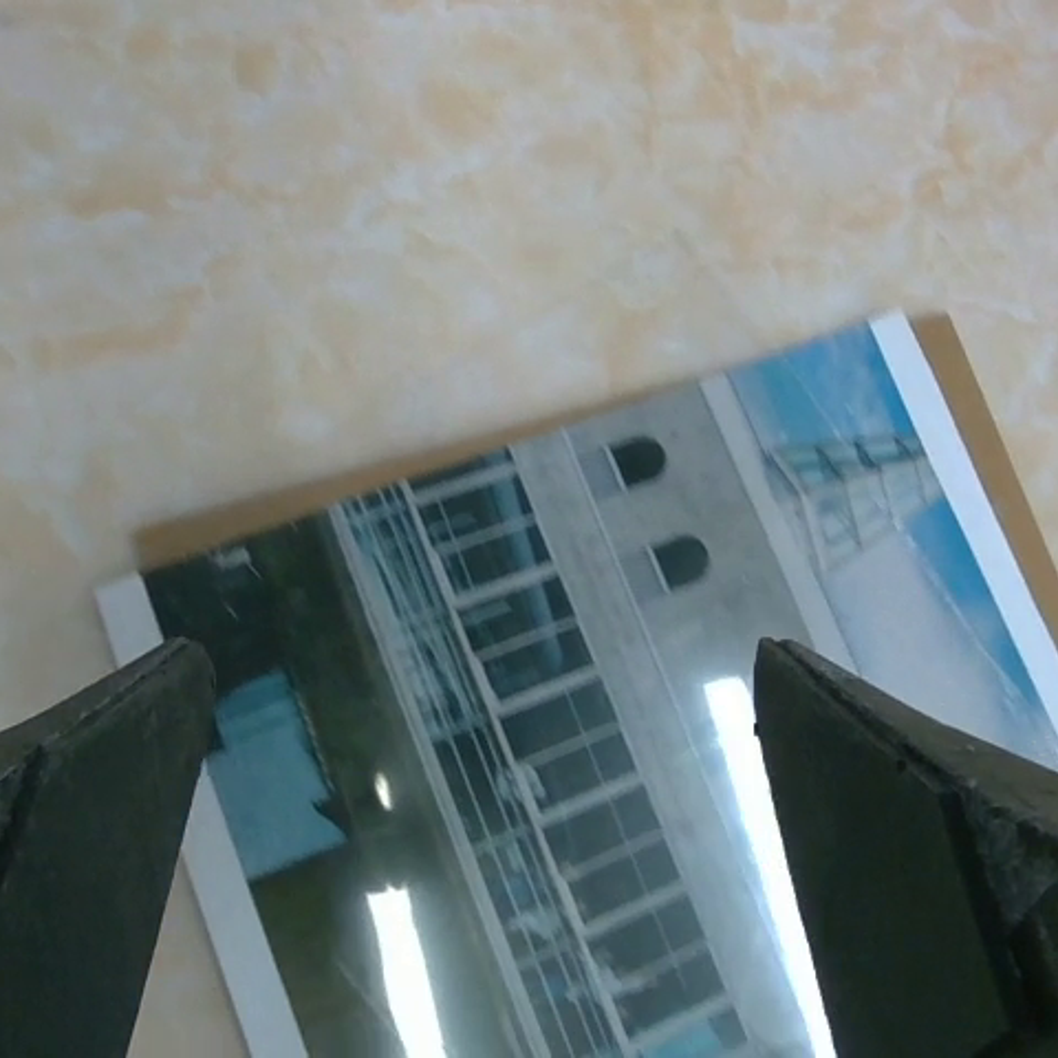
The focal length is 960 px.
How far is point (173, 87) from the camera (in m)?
0.33
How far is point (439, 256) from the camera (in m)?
0.33
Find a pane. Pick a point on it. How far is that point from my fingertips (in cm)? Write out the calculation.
Where the fingertips would meet: at (478, 653), depth ≈ 14.9 cm
Pane: at (536, 662), depth ≈ 30.5 cm
Forward = object depth - fingertip depth = 30.5 - 14.9 = 15.6 cm
Right of the fingertips ≈ 1.9 cm
Down from the fingertips ≈ 2.3 cm
Distance = √(forward² + right² + down²) = √(15.6² + 1.9² + 2.3²) = 15.9 cm
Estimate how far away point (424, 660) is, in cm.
30.0
